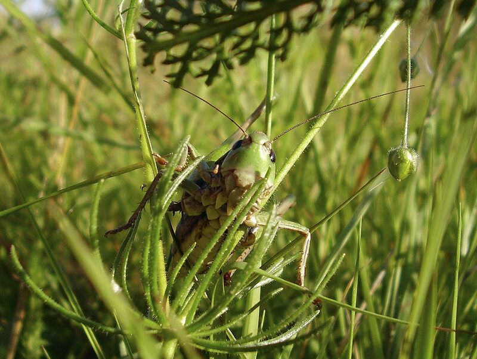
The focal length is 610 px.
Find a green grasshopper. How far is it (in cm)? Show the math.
Position in the image: (226, 195)
Edges: (107, 233), (403, 90)
Size in pixels = √((403 − 107)² + (233 − 90)²) = 329 px
Actual size ≈ 6.3 cm
Depth = focal length × actual size ÷ size in pixels = 610 × 6.3 ÷ 329 = 11.7 cm
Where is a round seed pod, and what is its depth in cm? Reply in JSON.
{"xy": [402, 162], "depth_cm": 9.9}
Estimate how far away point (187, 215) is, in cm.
12.0
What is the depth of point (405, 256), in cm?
13.5
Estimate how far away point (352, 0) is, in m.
0.088
